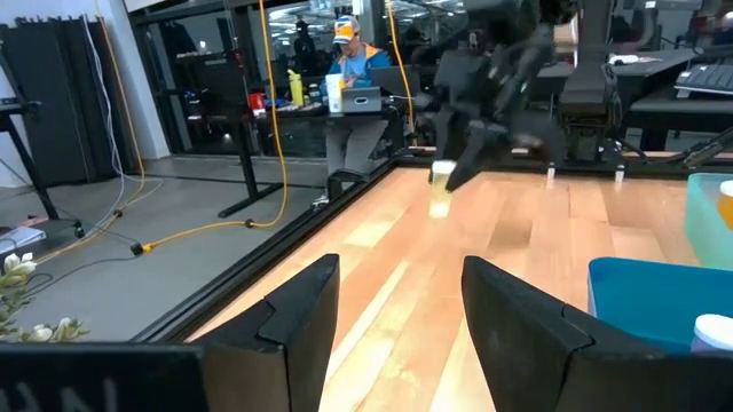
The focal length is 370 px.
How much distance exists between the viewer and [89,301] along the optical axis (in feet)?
6.564

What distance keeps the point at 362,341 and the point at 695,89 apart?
1037 millimetres

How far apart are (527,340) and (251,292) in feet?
1.247

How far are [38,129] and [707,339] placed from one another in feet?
16.450

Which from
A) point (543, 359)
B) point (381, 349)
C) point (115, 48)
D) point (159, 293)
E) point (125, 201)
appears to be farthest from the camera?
point (115, 48)

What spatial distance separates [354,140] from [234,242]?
108.5 cm

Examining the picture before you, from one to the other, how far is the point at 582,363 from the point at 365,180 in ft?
2.154

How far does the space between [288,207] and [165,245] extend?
91.9 cm

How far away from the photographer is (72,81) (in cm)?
363.6

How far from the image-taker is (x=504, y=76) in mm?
380

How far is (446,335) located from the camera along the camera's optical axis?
0.325 metres

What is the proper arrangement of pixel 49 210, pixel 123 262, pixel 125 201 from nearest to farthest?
pixel 123 262 < pixel 49 210 < pixel 125 201

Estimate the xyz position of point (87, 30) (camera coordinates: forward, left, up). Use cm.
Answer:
(362.1, 278.8, 177.2)

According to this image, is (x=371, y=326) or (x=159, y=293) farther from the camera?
(x=159, y=293)

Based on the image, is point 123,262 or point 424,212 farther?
point 123,262

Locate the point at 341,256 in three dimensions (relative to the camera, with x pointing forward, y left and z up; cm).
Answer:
(47.2, 3.6, -6.0)

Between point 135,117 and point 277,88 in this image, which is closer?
point 277,88

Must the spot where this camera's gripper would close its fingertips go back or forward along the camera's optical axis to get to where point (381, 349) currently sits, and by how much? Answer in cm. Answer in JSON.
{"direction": "forward", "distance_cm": 20.8}

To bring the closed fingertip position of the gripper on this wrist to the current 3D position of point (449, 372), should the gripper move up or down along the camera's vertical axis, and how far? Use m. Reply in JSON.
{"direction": "down", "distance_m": 0.108}

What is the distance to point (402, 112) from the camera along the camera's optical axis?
2.452 meters

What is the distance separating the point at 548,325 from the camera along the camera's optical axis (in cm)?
6.5

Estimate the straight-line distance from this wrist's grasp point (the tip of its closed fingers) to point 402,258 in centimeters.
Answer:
35.0

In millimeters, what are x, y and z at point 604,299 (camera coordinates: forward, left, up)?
(303, -193, -74)

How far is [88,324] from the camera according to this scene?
1.806 m

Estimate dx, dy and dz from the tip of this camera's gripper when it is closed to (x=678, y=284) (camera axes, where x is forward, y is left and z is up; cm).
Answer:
(17.3, -22.8, -3.9)

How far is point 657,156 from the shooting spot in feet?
2.197

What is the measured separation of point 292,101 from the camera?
2.452m
